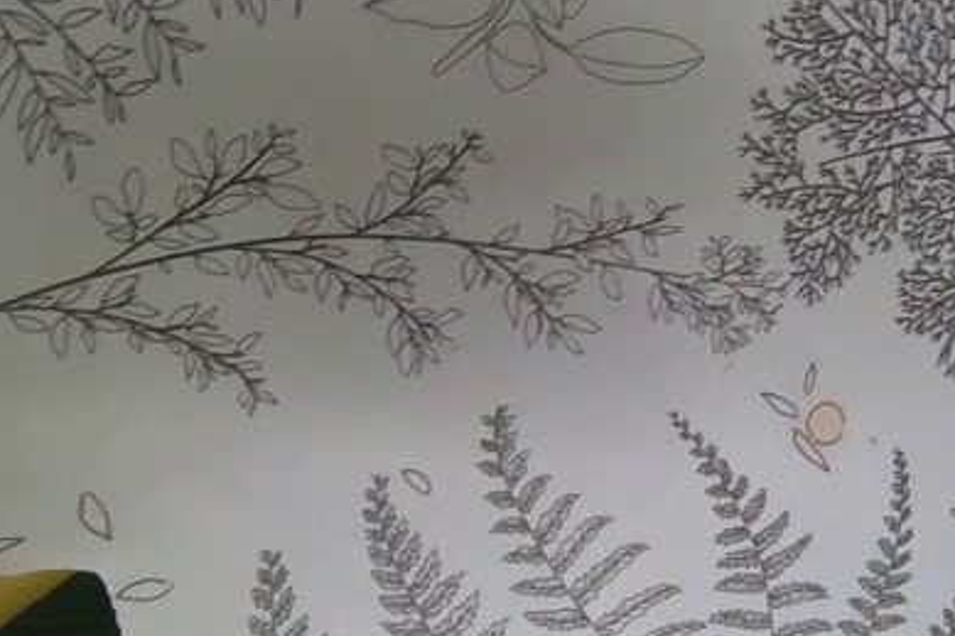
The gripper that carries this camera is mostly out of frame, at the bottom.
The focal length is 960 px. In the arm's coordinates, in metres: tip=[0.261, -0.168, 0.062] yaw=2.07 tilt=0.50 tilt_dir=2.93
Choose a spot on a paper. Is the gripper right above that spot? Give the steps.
Paper: at (551, 192)
Where the gripper would land: (459, 466)
Error right in the picture ~ 0.015 m
Error up in the picture ~ 0.040 m
Picture right, in the arm's axes = (cos(yaw), sin(yaw)) = (cos(2.07), sin(2.07)) = (-0.479, 0.878)
Picture up, in the arm's axes = (-sin(yaw), cos(yaw)) = (-0.878, -0.479)
Move = error right * picture right + error up * picture up = 0.015 * (-0.479, 0.878) + 0.040 * (-0.878, -0.479) = (-0.042, -0.006) m
Goal = tip + move = (0.261, -0.168) + (-0.042, -0.006) = (0.219, -0.174) m
Length of the move = sqrt((-0.042)**2 + (-0.006)**2) = 0.042 m
Lined up (within 0.02 m)? 0.042 >= 0.02, so no
